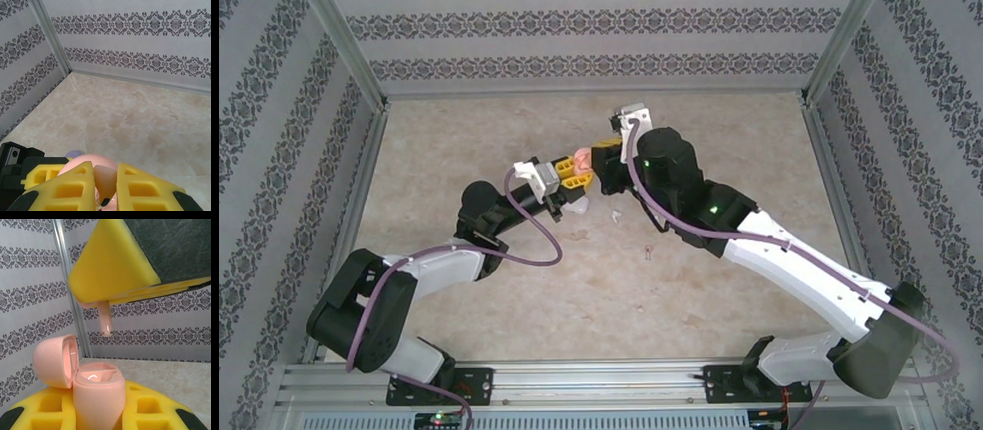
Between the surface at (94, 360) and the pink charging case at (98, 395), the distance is 73.8 centimetres.
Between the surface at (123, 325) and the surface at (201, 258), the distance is 71.2 centimetres.
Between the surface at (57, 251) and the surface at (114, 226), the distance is 79.3 centimetres.
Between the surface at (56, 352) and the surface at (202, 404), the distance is 48.3 centimetres.
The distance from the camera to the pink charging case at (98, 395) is 5.9 centimetres.
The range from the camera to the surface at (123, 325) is 77.4 centimetres.
